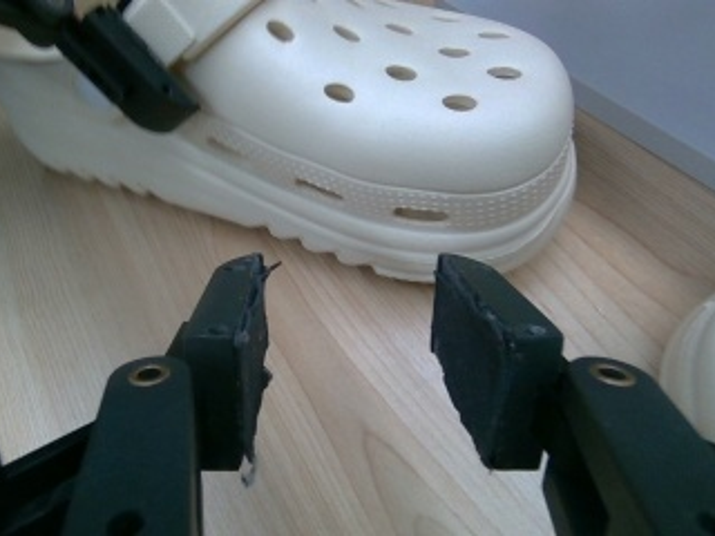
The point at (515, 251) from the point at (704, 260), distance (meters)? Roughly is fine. approx 0.07 m
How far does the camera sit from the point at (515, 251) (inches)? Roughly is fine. That's 7 in.
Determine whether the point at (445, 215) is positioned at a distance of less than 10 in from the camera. yes
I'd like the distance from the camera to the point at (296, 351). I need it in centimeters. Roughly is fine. Roughly 19 cm from the viewpoint.
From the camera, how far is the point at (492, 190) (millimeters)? Approximately 165 mm.
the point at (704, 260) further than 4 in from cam yes
